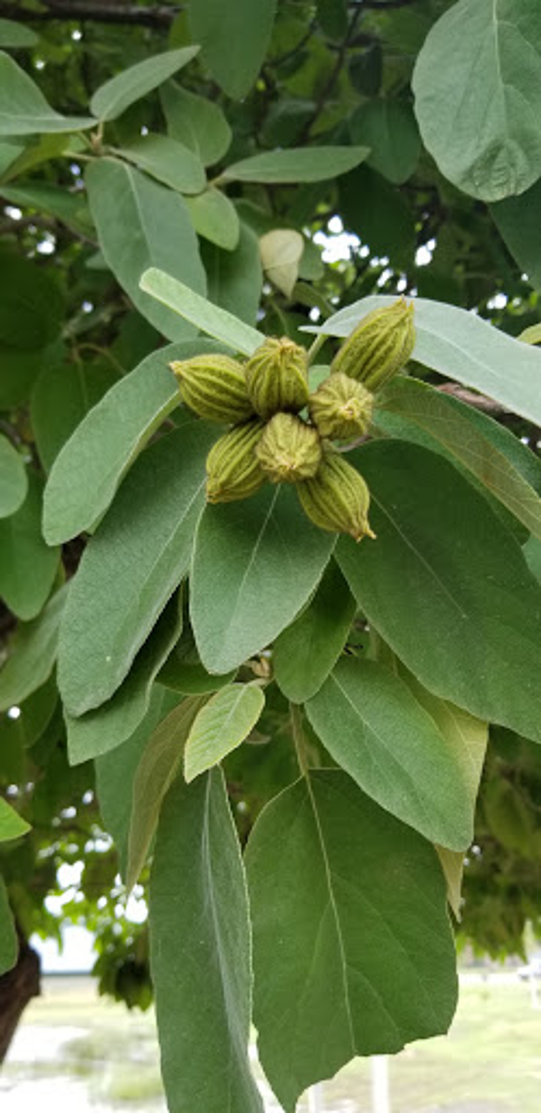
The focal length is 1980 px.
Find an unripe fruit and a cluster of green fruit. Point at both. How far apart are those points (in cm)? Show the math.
Unripe fruit: at (379, 346), depth ≈ 49.2 cm
Cluster of green fruit: at (298, 418), depth ≈ 49.9 cm
Gap in the image plane ≈ 2.6 cm
Depth gap = 49.9 - 49.2 = 0.7 cm
Total distance = sqrt(gap in the image plane^2 + depth gap^2) = sqrt(2.6^2 + 0.7^2) = 2.7 cm
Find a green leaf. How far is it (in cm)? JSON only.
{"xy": [131, 566], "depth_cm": 52.9}
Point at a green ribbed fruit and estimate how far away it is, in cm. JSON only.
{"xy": [337, 498], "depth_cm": 49.2}
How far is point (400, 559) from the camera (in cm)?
52.8
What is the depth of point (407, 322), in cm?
48.6
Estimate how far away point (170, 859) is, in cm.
56.1
